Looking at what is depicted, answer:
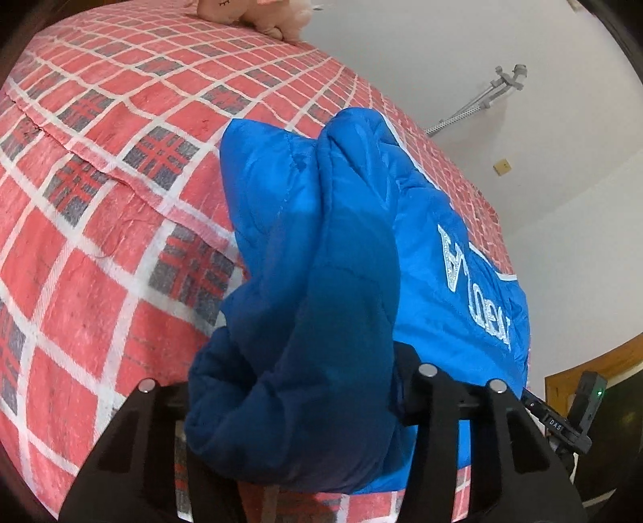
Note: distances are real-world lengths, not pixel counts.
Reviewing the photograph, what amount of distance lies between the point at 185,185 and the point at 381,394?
144 millimetres

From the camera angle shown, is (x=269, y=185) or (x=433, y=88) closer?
(x=269, y=185)

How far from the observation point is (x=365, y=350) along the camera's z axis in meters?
0.072

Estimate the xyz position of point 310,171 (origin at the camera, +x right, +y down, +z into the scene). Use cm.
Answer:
(-0.6, -4.3, 10.9)

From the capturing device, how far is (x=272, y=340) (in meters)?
0.077

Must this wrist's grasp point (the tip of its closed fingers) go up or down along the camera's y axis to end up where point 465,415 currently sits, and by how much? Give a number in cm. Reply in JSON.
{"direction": "down", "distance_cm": 1.8}

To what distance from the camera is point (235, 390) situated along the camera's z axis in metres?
0.071

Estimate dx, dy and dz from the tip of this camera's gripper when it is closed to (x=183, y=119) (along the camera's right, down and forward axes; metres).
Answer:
(-0.104, -0.144, 0.011)

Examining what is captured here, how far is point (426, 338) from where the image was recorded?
12.6cm

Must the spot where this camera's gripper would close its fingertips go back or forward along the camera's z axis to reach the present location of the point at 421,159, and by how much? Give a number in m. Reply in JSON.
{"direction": "forward", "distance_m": 0.325}

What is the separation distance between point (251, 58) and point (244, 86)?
0.111 meters

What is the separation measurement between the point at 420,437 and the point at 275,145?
0.453ft

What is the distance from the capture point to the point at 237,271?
0.410ft

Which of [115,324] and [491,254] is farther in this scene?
[491,254]

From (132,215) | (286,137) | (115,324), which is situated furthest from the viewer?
(286,137)

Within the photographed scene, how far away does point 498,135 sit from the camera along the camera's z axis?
888 mm

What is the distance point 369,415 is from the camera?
6.1 cm

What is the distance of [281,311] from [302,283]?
0.012 m

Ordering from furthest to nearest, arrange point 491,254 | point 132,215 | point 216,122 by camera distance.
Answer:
point 491,254 > point 216,122 > point 132,215

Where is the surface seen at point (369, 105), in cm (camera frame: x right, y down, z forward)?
(9.9, -33.1, 43.2)

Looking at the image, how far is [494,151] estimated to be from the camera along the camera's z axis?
0.963 m

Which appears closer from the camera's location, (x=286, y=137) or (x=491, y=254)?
(x=286, y=137)

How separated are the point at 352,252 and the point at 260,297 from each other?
0.036 meters

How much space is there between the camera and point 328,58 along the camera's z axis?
0.508 metres

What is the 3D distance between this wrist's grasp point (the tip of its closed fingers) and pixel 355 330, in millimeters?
59

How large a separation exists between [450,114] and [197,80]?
1136 millimetres

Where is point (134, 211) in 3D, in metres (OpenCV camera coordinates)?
(-0.099, -0.027, 0.100)
